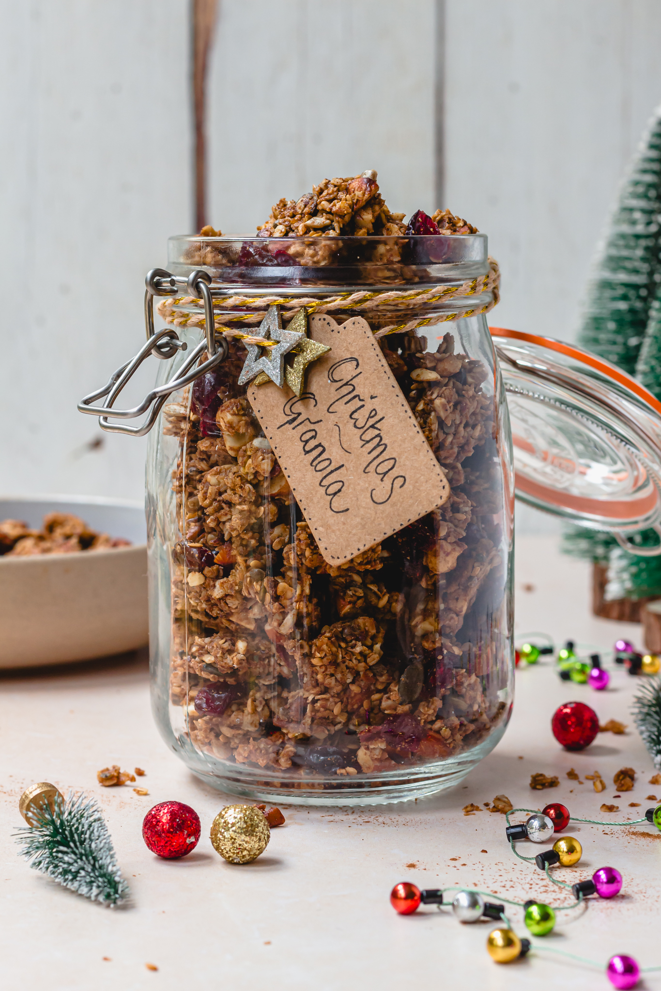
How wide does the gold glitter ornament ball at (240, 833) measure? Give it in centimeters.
1.7 centimetres

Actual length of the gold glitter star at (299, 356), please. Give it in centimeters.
2.3 centimetres

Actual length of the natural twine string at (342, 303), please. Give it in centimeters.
10.0 centimetres

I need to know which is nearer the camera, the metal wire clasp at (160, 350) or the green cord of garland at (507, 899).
the green cord of garland

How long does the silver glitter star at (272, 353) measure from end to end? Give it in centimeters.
2.4 centimetres

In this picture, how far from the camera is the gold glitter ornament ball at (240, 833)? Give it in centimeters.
43.9 centimetres

